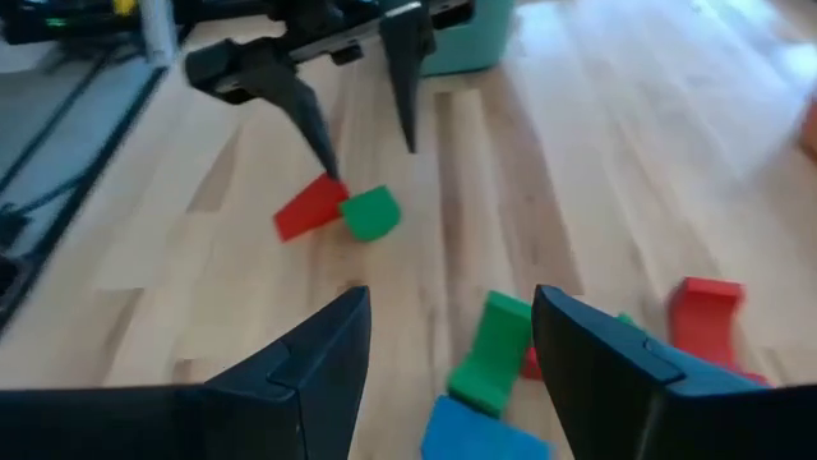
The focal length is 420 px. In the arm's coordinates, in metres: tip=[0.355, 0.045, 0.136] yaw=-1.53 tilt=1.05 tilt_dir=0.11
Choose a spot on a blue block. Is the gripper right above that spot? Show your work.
Blue block: pixel (466, 436)
Going straight down, the gripper lands at: (467, 431)
Offset right in the image ≈ 0.000 m
Offset up in the image ≈ -0.002 m
Image right, in the arm's axes = (cos(yaw), sin(yaw)) = (cos(-1.53), sin(-1.53)) = (0.041, -0.999)
Image up, in the arm's axes = (-sin(yaw), cos(yaw)) = (0.999, 0.041)
Move = offset right × image right + offset up × image up = 0.000 × (0.041, -0.999) + (-0.002) × (0.999, 0.041) = (-0.002, 0.000) m
New position = tip + move = (0.355, 0.045) + (-0.002, 0.000) = (0.353, 0.045) m
Length of the move = √((-0.002)² + 0.000²) = 0.002 m
Lined up (within 0.02 m)? 0.002 < 0.02, so yes
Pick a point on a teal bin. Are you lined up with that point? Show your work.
Teal bin: pixel (472, 42)
Going straight down, the gripper lands at: (467, 431)
Offset right in the image ≈ 0.031 m
Offset up in the image ≈ 0.334 m
Image right, in the arm's axes = (cos(yaw), sin(yaw)) = (cos(-1.53), sin(-1.53)) = (0.041, -0.999)
Image up, in the arm's axes = (-sin(yaw), cos(yaw)) = (0.999, 0.041)
Move = offset right × image right + offset up × image up = 0.031 × (0.041, -0.999) + 0.334 × (0.999, 0.041) = (0.335, -0.017) m
New position = tip + move = (0.355, 0.045) + (0.335, -0.017) = (0.690, 0.028) m
Length of the move = √(0.335² + (-0.017)²) = 0.335 m
Lined up (within 0.02 m)? 0.335 ≥ 0.02, so no
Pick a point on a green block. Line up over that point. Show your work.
Green block: pixel (370, 210)
Going straight down, the gripper lands at: (467, 431)
Offset right in the image ≈ -0.058 m
Offset up in the image ≈ 0.148 m
Image right, in the arm's axes = (cos(yaw), sin(yaw)) = (cos(-1.53), sin(-1.53)) = (0.041, -0.999)
Image up, in the arm's axes = (-sin(yaw), cos(yaw)) = (0.999, 0.041)
Move = offset right × image right + offset up × image up = -0.058 × (0.041, -0.999) + 0.148 × (0.999, 0.041) = (0.145, 0.064) m
New position = tip + move = (0.355, 0.045) + (0.145, 0.064) = (0.500, 0.109) m
Length of the move = √(0.145² + 0.064²) = 0.158 m
Lined up before the move (within 0.02 m)? 0.158 ≥ 0.02, so no
